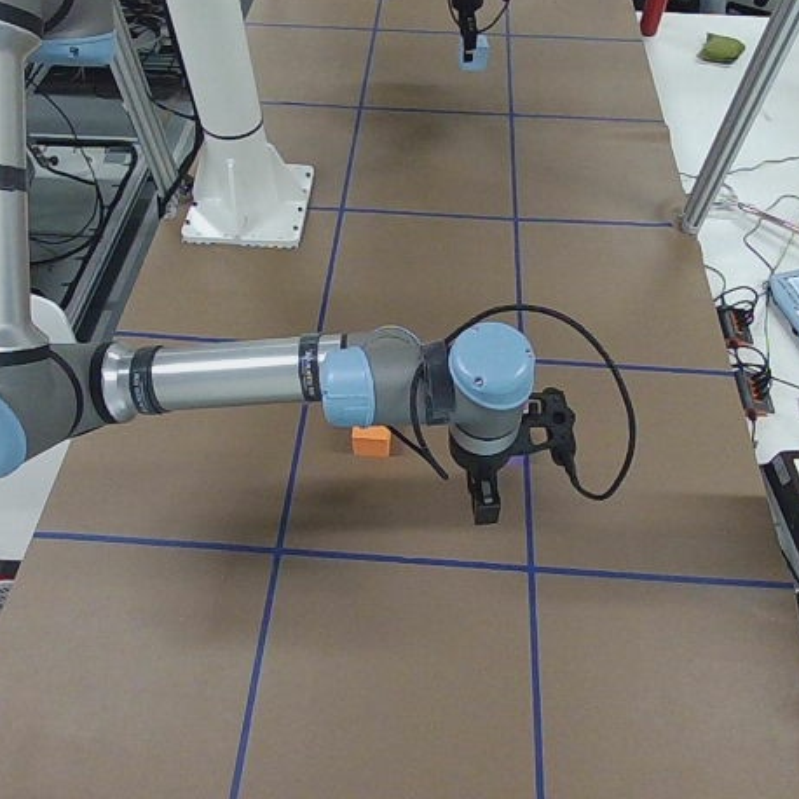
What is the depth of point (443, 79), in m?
1.785
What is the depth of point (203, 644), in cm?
94.1
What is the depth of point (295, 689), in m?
0.909
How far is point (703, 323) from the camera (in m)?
1.286
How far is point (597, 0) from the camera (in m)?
2.056
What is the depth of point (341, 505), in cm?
106.4
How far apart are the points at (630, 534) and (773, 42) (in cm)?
85.7
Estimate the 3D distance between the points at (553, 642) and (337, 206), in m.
1.014
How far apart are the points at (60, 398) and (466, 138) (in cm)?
126.3
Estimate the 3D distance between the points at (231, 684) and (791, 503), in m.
0.976
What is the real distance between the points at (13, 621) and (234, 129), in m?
0.930
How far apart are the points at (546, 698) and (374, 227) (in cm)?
98.6
